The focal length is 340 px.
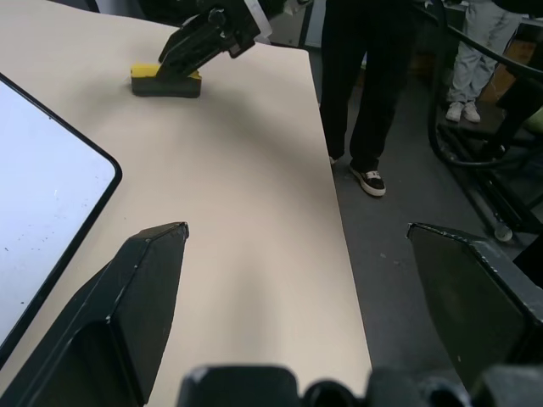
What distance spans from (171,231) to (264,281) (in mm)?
128

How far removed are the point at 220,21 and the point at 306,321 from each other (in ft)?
0.86

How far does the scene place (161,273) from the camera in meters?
0.08

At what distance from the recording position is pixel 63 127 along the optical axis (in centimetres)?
19.4

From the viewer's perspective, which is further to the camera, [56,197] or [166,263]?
[56,197]

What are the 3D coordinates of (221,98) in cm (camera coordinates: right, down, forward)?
(-5.4, -11.7, 36.4)

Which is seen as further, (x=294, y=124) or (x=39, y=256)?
(x=294, y=124)

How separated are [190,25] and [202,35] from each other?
22 millimetres

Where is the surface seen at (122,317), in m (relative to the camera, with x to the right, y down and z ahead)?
(-0.027, 0.020, 0.060)

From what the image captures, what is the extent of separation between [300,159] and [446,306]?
245 millimetres

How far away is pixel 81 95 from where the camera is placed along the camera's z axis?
0.32 meters

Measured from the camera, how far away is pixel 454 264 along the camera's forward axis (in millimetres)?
79

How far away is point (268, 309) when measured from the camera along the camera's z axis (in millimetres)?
197

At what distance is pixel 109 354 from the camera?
0.197 feet

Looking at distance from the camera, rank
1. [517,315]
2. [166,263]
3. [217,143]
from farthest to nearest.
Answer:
[217,143] → [166,263] → [517,315]

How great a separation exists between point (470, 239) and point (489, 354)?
0.080 feet

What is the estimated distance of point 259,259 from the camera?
222 mm

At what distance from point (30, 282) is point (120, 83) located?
264 mm

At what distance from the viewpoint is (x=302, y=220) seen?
0.844 ft

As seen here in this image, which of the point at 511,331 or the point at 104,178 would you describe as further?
the point at 104,178

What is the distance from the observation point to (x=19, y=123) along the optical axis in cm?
17.2

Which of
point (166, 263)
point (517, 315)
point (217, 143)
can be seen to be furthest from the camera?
point (217, 143)

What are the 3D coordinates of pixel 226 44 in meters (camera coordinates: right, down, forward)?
(-0.043, -0.155, 0.319)
